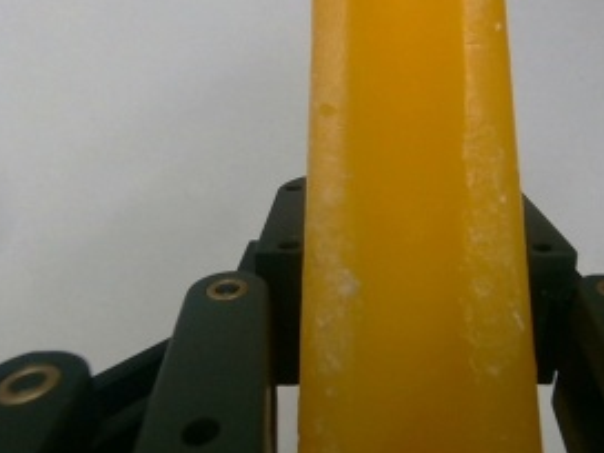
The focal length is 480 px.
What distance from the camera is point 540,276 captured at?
0.253ft

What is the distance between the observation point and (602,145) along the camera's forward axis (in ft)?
0.72

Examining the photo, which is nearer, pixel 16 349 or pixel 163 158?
pixel 16 349

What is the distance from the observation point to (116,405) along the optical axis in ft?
0.24

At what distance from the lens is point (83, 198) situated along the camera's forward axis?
227 millimetres

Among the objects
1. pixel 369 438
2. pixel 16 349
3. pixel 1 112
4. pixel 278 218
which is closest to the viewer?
pixel 369 438

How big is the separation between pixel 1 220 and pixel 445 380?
220mm

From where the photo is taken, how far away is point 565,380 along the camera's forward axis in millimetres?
75

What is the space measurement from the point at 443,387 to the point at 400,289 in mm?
15

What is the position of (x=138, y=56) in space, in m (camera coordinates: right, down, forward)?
(-0.081, -0.086, 0.255)

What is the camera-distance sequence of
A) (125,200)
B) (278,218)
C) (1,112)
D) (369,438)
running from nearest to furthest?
(369,438), (278,218), (125,200), (1,112)

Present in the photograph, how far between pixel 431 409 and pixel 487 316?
0.62 inches

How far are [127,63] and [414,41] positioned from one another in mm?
210

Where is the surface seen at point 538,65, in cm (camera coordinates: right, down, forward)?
(12.4, -8.5, 23.8)

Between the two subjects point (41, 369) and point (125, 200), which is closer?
point (41, 369)

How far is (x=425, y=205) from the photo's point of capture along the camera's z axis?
7.3 cm

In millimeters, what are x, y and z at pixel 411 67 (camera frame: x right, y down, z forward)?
(18, -26, 78)

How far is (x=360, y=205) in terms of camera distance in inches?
2.95

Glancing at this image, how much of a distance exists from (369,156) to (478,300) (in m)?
0.03

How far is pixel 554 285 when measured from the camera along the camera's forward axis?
0.08 m

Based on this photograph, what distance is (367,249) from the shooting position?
0.07m

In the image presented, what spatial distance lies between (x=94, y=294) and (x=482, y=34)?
0.18 metres

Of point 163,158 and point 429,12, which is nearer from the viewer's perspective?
point 429,12
